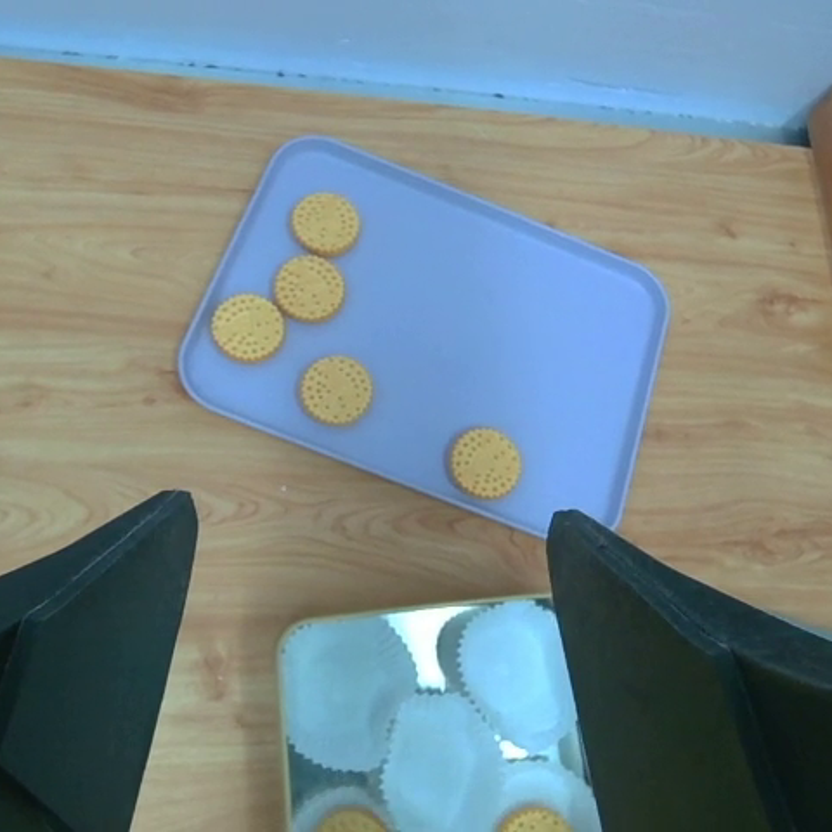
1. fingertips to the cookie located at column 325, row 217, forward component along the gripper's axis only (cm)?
36.5 centimeters
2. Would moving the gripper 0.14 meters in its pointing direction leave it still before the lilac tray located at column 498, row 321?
yes
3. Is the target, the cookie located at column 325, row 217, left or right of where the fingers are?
left
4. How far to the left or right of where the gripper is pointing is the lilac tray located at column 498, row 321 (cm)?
right: 8.4 centimeters
